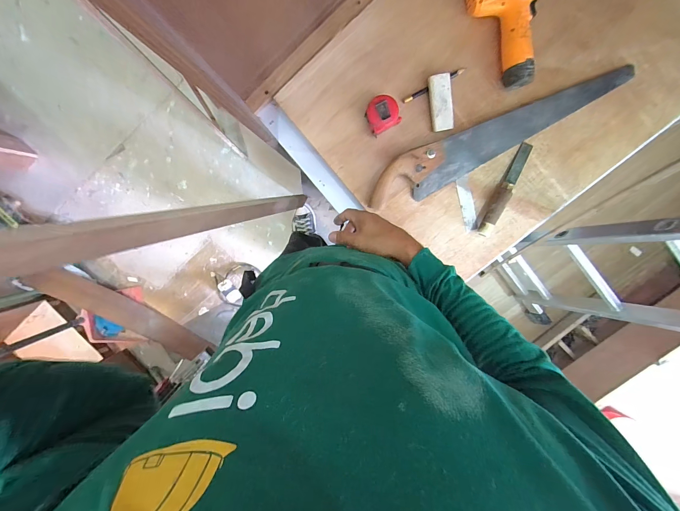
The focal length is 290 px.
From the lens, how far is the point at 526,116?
23.73 inches

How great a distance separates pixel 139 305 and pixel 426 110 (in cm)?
160.4

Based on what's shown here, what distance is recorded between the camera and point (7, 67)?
139.8cm

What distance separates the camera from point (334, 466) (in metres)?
0.173

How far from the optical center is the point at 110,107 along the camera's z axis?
1.388 metres

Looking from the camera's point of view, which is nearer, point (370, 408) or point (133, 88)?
point (370, 408)

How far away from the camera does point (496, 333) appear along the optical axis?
395mm

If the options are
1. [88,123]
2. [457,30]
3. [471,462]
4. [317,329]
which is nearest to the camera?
[471,462]

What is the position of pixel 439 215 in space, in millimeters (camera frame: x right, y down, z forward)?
(217, -87, 642)

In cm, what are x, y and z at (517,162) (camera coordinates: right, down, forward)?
(37.2, -19.4, 61.6)

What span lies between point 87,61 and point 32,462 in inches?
71.97

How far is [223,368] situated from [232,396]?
3.3 centimetres

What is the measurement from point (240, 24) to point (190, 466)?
1.854 feet

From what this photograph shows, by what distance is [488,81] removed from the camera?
1.969 feet

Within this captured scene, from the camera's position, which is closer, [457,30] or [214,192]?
[457,30]

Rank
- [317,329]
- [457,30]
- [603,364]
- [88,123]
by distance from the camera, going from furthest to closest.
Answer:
[88,123] > [603,364] > [457,30] > [317,329]

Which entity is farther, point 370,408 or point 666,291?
point 666,291

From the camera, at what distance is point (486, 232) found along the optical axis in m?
0.618

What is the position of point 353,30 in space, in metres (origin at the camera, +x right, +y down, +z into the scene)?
(0.027, -0.456, 0.595)

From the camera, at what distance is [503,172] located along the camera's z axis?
2.042ft

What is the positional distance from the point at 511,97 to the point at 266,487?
2.432ft

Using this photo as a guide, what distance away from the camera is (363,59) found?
600 millimetres

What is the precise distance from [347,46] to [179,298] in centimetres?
139.1
